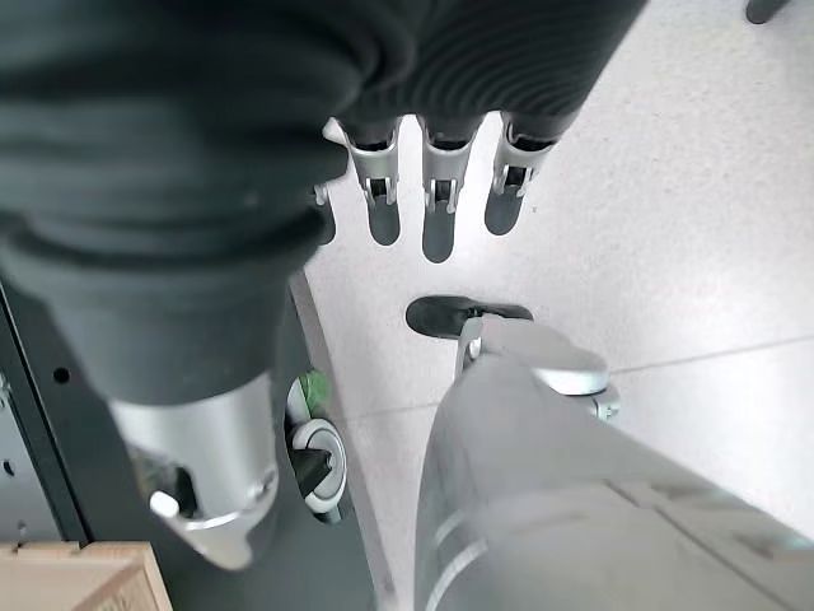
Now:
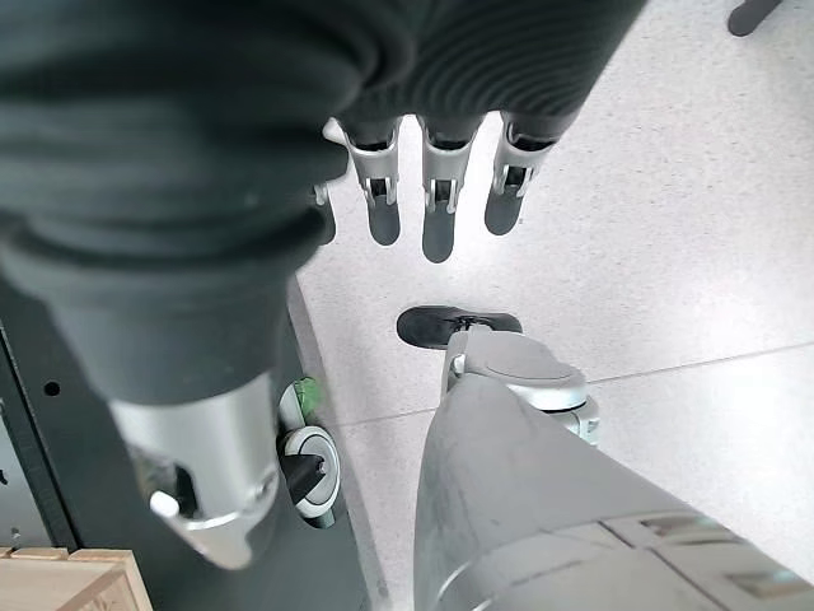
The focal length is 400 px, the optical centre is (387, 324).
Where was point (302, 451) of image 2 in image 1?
[309, 445]
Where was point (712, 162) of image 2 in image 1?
[728, 151]
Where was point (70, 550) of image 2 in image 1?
[82, 544]
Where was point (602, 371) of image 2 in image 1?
[615, 362]
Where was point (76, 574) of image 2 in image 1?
[91, 570]
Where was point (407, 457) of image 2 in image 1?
[415, 450]
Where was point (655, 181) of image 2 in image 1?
[671, 170]
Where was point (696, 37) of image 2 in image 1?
[713, 24]
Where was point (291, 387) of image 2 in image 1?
[298, 381]
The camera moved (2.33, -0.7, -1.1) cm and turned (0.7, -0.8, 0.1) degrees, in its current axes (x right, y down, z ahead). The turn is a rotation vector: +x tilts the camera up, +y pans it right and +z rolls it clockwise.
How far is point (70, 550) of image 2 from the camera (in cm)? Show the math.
Match in image 1: (82, 544)
Lens distortion: small
Without the rotation = (82, 544) rotated by (-0.7, 0.8, -0.1) degrees = (89, 549)
Disparity in x = 89 − 70 = 19 px
Pixels from centre = 89 − 387 = -298 px
Depth = (focal length × move right − pixels from centre × move ahead) / disparity = (400 × 2.33 − (-298) × (-1.1)) / 19 = (932 − 327.8) / 19 = 604.2 / 19 = 31.8 cm
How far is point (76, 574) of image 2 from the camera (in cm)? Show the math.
Match in image 1: (91, 570)
Lens distortion: small
Without the rotation = (91, 570) rotated by (-0.7, 0.8, -0.1) degrees = (98, 575)
Disparity in x = 98 − 76 = 22 px
Pixels from centre = 98 − 387 = -289 px
Depth = (focal length × move right − pixels from centre × move ahead) / disparity = (400 × 2.33 − (-289) × (-1.1)) / 22 = (932 − 317.9) / 22 = 614.1 / 22 = 27.9 cm
